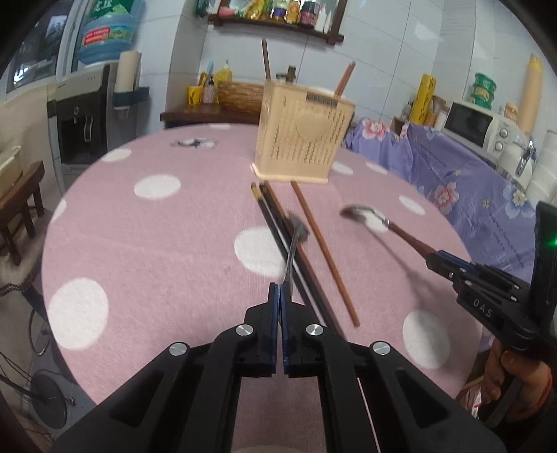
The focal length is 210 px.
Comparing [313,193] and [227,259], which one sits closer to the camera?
[227,259]

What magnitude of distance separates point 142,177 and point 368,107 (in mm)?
1371

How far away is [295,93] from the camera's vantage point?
0.249m

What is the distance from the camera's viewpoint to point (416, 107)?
92.0cm

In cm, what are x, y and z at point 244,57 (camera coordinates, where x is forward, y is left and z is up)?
(90.9, 19.9, 102.0)

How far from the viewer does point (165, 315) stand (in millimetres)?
134

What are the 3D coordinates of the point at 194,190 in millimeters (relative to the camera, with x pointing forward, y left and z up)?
(270, 115, 59)

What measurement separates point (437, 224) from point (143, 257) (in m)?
0.515

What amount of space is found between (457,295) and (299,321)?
0.274 metres

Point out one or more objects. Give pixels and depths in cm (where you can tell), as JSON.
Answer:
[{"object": "microwave", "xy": [480, 127]}, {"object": "brown chopstick", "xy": [324, 251], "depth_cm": 22.5}, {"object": "metal spoon", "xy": [294, 240], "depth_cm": 22.2}, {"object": "cream utensil basket", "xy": [303, 139], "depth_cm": 30.6}, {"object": "low stool", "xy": [17, 206]}, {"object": "water dispenser", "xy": [87, 115]}]

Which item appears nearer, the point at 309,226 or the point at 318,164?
the point at 309,226

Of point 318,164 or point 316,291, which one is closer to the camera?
point 316,291

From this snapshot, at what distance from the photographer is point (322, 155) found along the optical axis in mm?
335

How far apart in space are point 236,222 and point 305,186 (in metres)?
0.153

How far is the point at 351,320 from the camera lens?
6.51 inches

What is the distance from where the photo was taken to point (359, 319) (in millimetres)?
168

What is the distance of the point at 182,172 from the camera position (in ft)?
0.994

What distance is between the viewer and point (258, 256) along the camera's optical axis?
0.203 meters
